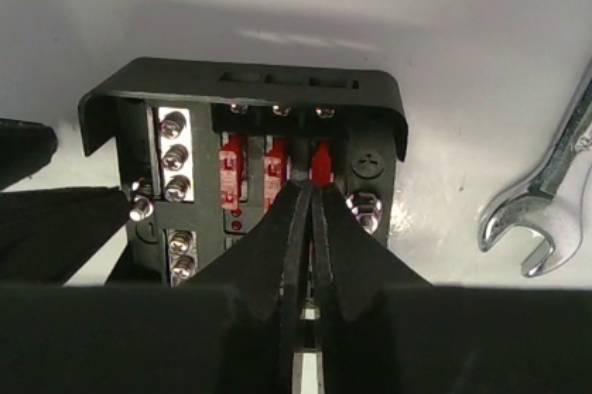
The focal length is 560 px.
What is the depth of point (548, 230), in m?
0.184
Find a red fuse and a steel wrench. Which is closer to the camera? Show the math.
Red fuse: pixel (233, 150), depth ~ 15.5 cm
Steel wrench: pixel (544, 204), depth ~ 18.1 cm
Depths: 15.5 < 18.1
Closer to the camera: red fuse
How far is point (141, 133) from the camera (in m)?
0.159
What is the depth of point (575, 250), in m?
0.186
